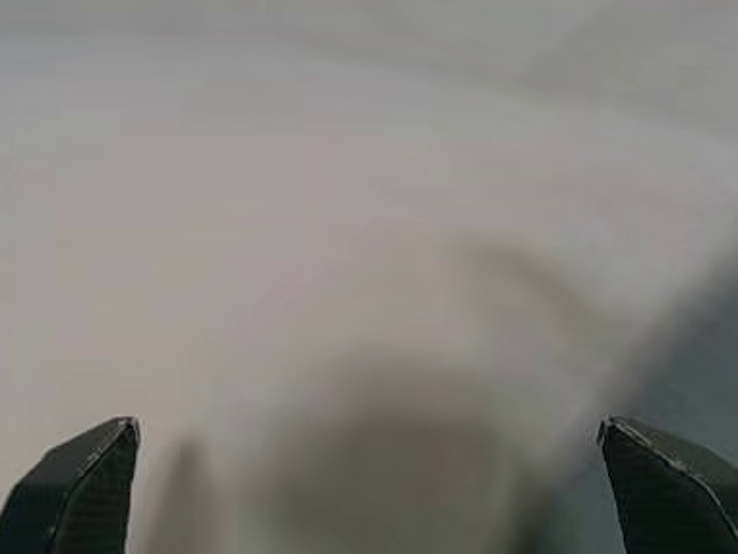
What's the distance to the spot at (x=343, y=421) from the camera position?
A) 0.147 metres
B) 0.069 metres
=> A
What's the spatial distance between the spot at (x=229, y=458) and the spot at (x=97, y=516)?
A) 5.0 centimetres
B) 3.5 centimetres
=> A
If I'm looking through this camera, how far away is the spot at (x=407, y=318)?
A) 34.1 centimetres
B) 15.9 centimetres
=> B
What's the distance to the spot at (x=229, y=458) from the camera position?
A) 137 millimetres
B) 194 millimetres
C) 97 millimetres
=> A
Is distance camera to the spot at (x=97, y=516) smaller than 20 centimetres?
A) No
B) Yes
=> B
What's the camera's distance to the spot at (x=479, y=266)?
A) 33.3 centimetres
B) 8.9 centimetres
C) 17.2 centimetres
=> C
